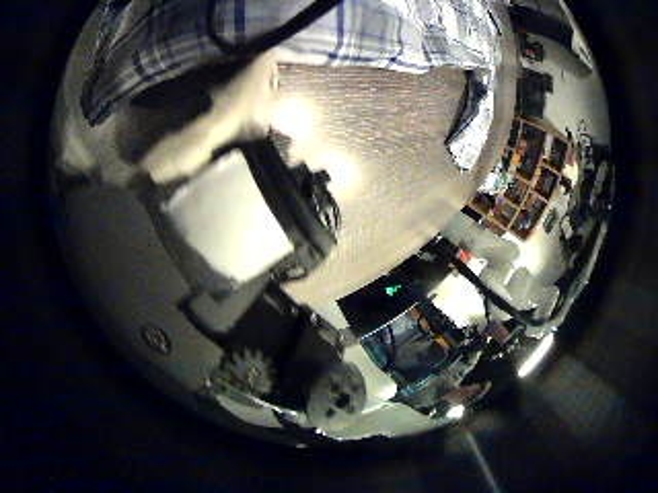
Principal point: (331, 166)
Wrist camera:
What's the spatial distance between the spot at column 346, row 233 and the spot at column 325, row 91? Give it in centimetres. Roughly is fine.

About 11 cm.

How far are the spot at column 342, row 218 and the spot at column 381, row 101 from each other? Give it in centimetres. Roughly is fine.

About 9 cm.

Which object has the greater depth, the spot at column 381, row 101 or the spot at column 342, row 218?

The spot at column 342, row 218.

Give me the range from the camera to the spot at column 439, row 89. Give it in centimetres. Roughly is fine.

About 11 cm.

